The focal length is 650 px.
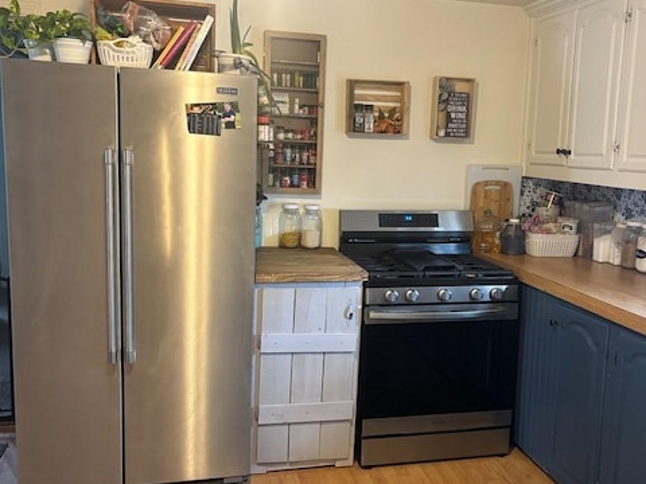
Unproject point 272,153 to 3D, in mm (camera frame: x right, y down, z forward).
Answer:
(-245, -431, 3199)

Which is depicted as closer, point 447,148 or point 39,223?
point 39,223

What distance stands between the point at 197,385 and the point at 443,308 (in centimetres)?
108

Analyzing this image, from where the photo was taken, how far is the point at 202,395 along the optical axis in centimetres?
254

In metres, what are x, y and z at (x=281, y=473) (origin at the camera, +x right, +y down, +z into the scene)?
(-0.18, 1.00, 2.81)

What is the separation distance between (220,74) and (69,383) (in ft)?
4.16

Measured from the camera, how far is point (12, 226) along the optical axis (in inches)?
91.3

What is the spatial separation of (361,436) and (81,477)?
114 centimetres

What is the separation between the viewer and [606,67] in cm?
283

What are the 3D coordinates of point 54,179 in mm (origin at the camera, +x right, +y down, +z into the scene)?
(-934, -218, 2308)

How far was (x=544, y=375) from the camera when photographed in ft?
9.00

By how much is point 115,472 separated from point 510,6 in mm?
2928

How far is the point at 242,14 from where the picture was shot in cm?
314

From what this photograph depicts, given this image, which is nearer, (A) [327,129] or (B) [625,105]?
(B) [625,105]

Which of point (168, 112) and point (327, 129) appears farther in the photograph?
point (327, 129)

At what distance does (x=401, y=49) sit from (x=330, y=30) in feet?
1.26

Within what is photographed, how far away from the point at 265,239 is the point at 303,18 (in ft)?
3.63

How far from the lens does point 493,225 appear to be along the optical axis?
3.44m

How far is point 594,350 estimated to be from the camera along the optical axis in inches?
94.1

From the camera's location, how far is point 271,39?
10.3 ft

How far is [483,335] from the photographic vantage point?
9.44 ft
